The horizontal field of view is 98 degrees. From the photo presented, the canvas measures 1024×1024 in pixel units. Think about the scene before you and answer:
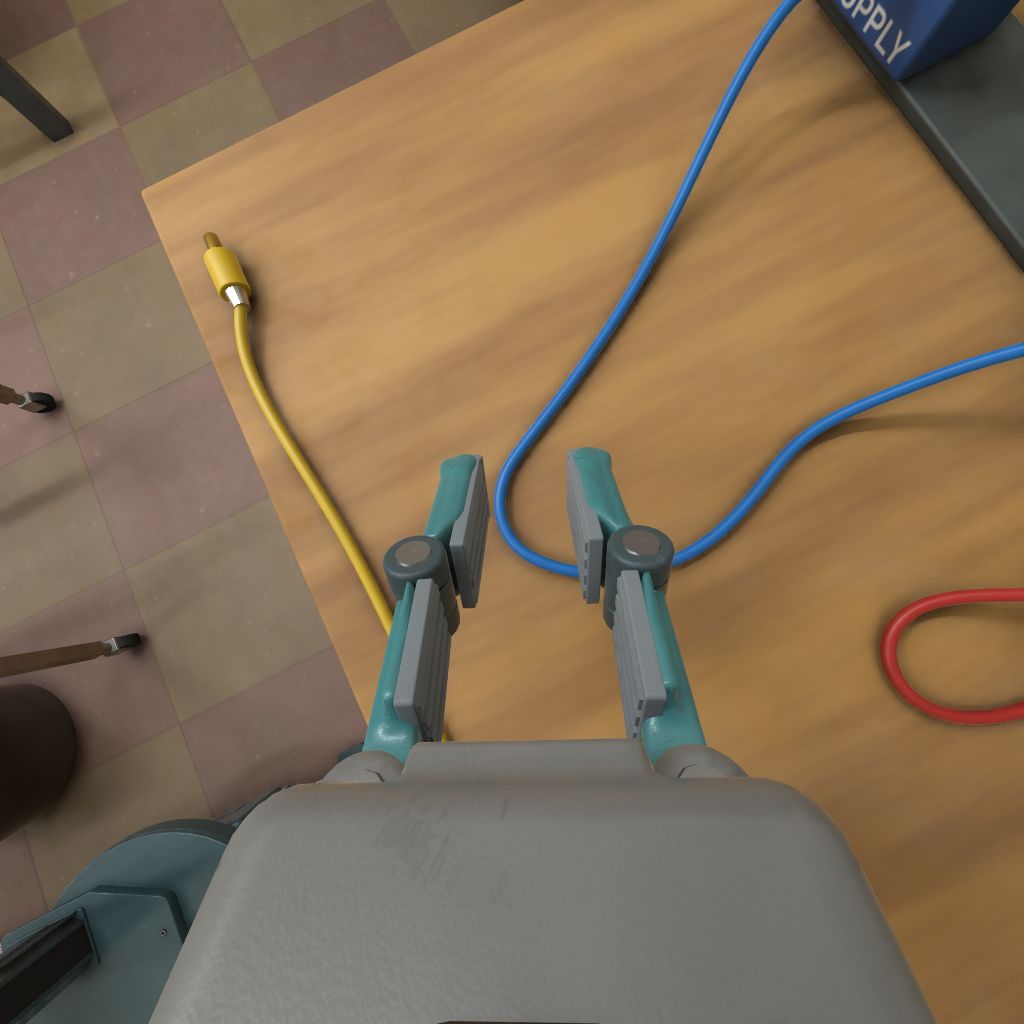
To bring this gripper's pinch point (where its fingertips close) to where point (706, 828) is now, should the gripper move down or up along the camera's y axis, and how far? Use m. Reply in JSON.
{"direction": "down", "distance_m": 0.034}

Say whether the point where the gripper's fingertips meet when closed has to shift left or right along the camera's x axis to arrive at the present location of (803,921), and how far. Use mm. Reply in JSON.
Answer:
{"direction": "right", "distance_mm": 22}

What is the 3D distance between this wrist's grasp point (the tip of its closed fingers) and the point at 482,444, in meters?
0.105

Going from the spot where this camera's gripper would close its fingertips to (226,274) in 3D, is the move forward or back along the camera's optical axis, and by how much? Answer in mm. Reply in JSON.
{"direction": "forward", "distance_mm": 101}

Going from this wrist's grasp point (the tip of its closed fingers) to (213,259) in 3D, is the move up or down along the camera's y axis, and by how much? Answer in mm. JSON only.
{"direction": "up", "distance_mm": 135}

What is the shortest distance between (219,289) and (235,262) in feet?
0.065

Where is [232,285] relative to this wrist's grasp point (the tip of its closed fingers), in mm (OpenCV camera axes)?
(-156, -121, 102)

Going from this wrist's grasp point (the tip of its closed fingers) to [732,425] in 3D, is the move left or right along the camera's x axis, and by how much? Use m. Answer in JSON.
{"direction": "right", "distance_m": 0.109}

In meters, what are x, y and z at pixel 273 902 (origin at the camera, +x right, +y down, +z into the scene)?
(-0.024, 0.039, 0.044)

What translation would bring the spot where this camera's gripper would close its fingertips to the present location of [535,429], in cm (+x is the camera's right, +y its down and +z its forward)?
(0.7, -4.1, 9.0)

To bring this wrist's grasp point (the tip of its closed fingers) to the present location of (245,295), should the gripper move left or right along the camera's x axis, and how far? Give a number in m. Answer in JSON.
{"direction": "left", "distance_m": 0.151}

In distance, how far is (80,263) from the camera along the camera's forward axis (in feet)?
3.638

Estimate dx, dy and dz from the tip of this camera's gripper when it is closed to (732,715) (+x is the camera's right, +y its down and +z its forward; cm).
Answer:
(10.0, 9.7, 7.3)

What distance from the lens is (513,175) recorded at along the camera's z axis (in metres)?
0.253

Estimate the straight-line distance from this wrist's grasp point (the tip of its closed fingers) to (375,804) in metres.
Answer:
0.094

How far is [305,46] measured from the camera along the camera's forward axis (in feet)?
3.798

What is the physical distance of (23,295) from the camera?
1.106 m

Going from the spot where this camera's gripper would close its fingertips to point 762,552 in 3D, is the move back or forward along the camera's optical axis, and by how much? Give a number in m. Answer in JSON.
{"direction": "forward", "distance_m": 0.082}

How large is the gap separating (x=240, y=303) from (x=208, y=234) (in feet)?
0.155

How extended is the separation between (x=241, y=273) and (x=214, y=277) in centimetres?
1.4
